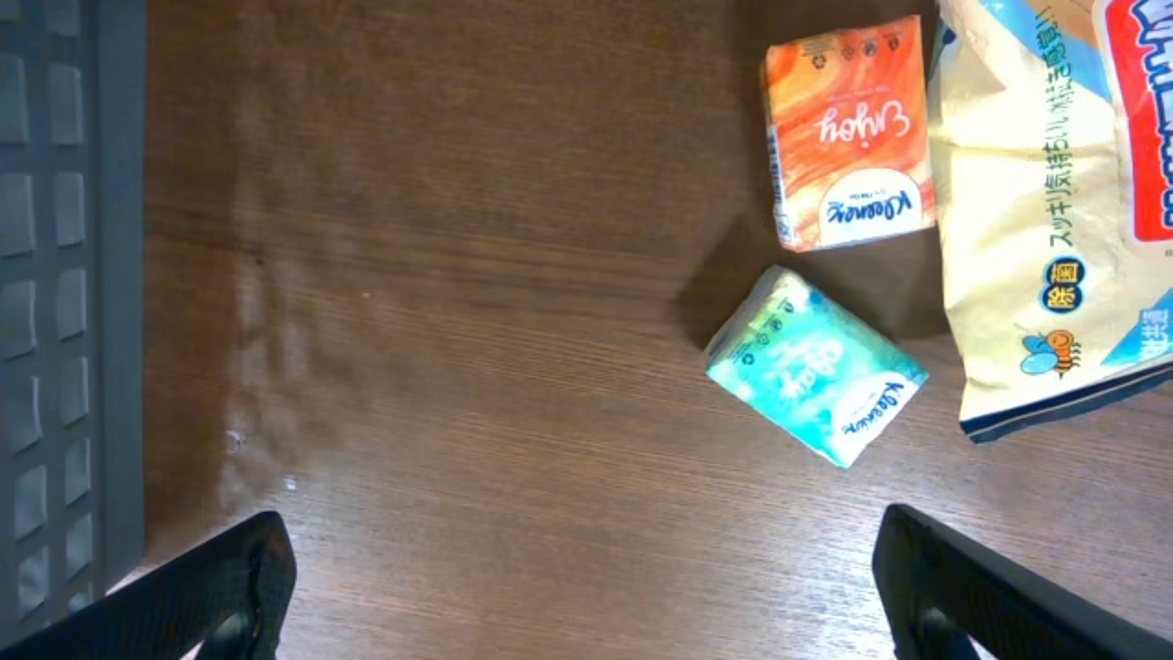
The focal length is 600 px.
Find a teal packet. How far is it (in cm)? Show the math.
Pixel: (816, 369)
Edges: (735, 312), (887, 424)
Apparent size = sqrt((887 - 735)^2 + (424 - 312)^2) = 189 px
Actual size: about 7.6 cm
Distance = focal length * actual size / apparent size = 600 * 7.6 / 189 = 24.1 cm
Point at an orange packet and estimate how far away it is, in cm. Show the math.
Pixel: (847, 132)
Edges: (768, 143), (927, 126)
Apparent size = sqrt((927 - 768)^2 + (143 - 126)^2) = 160 px
Actual size: about 5.5 cm
Distance = focal length * actual size / apparent size = 600 * 5.5 / 160 = 20.6 cm
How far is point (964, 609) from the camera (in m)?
0.074
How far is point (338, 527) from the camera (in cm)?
30.3
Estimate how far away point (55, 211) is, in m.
0.210
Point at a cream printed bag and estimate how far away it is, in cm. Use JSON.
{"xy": [1063, 204], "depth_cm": 21.2}
